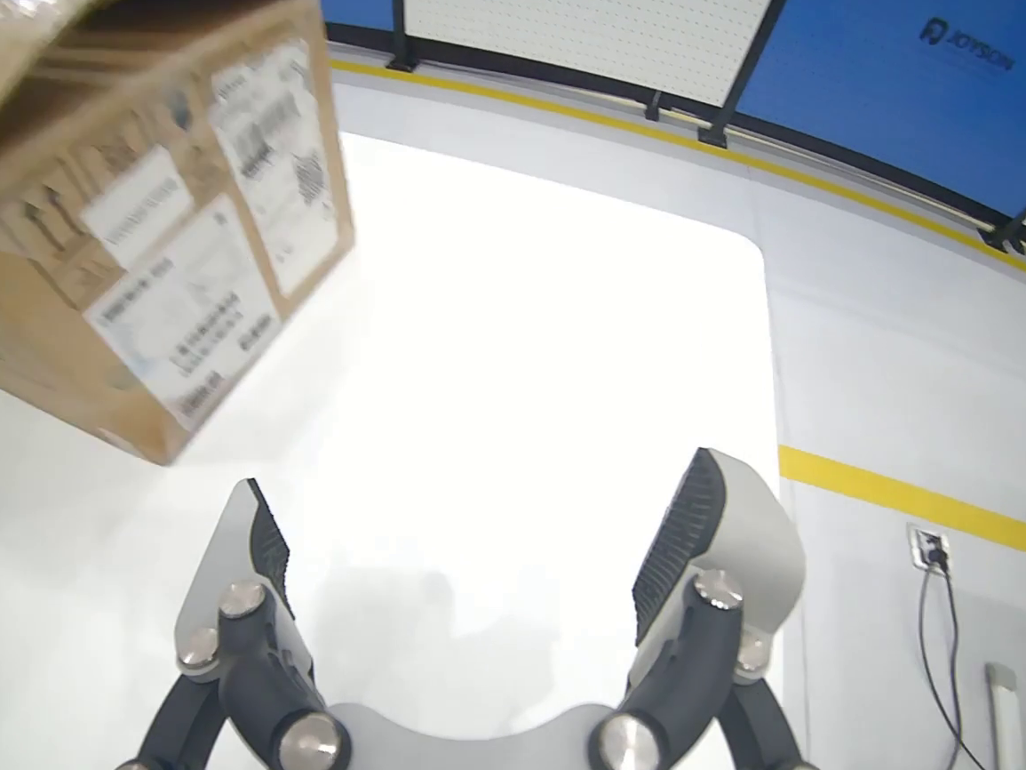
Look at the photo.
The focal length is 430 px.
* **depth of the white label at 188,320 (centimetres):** 22.7
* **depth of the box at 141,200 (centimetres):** 17.7
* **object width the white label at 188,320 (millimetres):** 91
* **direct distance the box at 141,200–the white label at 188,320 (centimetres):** 6.6
